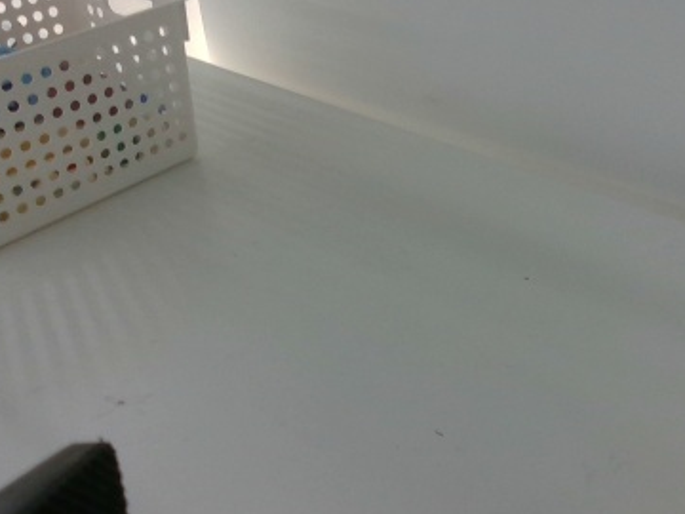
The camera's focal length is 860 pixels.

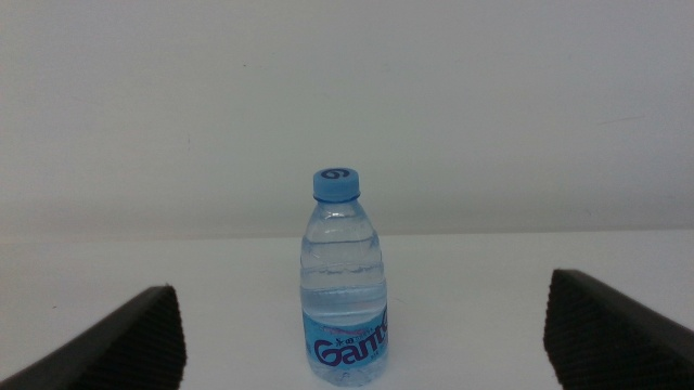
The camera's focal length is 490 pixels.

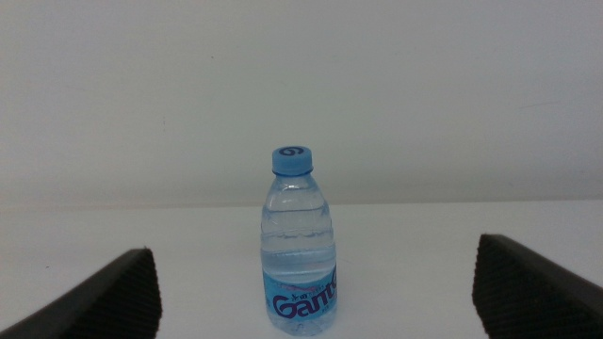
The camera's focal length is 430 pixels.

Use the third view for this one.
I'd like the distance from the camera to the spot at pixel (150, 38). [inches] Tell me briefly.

22.5 inches from the camera.

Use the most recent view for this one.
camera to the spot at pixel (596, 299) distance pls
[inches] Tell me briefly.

It's about 3.4 inches away.

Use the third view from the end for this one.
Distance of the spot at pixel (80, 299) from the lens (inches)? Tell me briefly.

I'd say 24.4 inches.

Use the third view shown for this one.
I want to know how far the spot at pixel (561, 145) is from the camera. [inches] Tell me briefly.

It's about 24.7 inches away.

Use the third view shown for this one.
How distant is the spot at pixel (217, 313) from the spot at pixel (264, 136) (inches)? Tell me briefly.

Looks like 11.6 inches.

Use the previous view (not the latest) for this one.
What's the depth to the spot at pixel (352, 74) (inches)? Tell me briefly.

The camera is 23.0 inches from the spot at pixel (352, 74).

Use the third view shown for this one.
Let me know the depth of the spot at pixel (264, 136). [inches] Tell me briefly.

About 24.8 inches from the camera.

